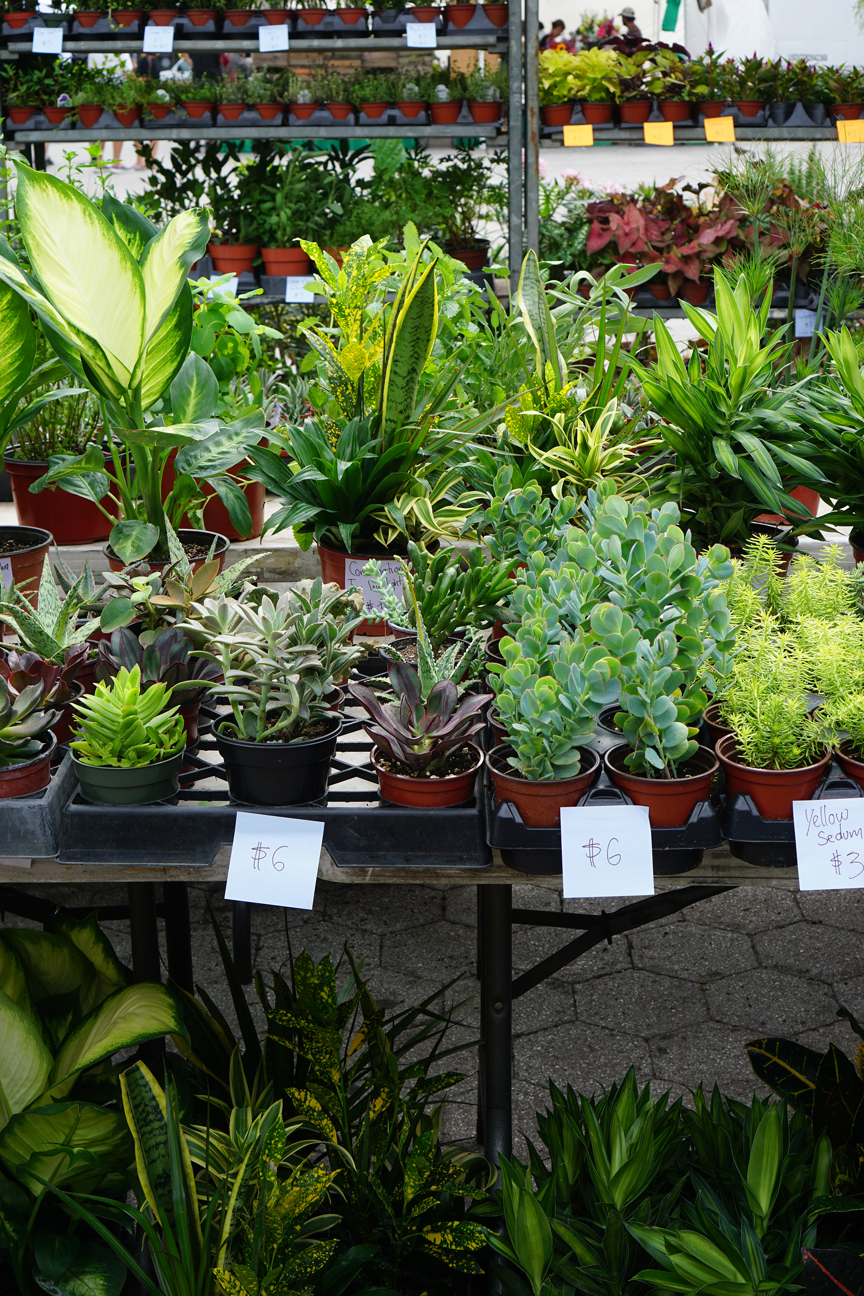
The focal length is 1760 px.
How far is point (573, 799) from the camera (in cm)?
154.4
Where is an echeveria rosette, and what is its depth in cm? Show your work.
Location: (421, 721)
Edge pixels: (351, 695), (478, 731)
Apparent size = √((478 - 351)² + (731 - 695)²) = 132 px
Physical size ≈ 12.0 cm
Distance = focal length × physical size / apparent size = 1760 × 12.0 / 132 = 160.0 cm
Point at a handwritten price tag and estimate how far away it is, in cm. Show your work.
Location: (275, 861)
Edge pixels: (226, 898), (322, 823)
Apparent size = √((322 - 226)² + (898 - 823)²) = 122 px
Physical size ≈ 10.9 cm
Distance = focal length × physical size / apparent size = 1760 × 10.9 / 122 = 157.2 cm
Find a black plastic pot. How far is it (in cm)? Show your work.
Location: (279, 769)
Edge pixels: (226, 773), (329, 762)
Apparent size = √((329 - 226)² + (773 - 762)²) = 104 px
Physical size ≈ 9.5 cm
Distance = focal length × physical size / apparent size = 1760 × 9.5 / 104 = 160.8 cm
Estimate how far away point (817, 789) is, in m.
1.584
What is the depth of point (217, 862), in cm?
160.0
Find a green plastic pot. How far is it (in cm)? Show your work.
Location: (130, 782)
Edge pixels: (81, 784), (179, 778)
Apparent size = √((179 - 81)² + (784 - 778)²) = 98 px
Physical size ≈ 8.9 cm
Distance = focal length × physical size / apparent size = 1760 × 8.9 / 98 = 159.8 cm
